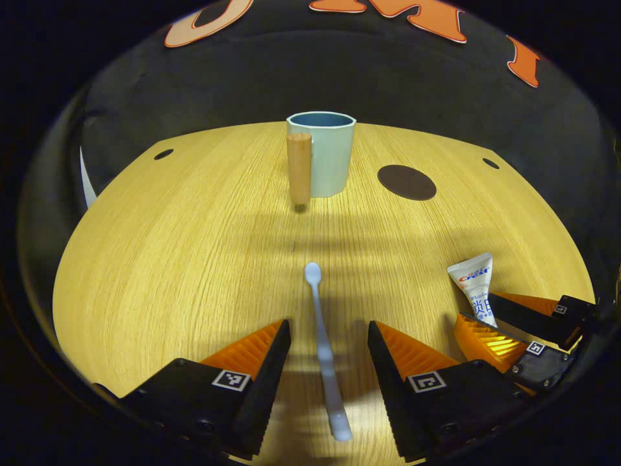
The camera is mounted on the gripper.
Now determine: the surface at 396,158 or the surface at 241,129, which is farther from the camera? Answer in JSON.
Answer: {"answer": "surface at 241,129"}
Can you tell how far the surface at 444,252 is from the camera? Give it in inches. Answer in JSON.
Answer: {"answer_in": 7.5}
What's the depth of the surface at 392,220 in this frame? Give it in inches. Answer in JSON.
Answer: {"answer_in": 8.8}
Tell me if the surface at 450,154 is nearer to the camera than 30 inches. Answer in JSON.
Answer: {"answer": true}
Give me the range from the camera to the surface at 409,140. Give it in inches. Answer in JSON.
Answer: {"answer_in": 14.9}
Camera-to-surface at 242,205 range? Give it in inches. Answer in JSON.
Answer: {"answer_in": 9.6}
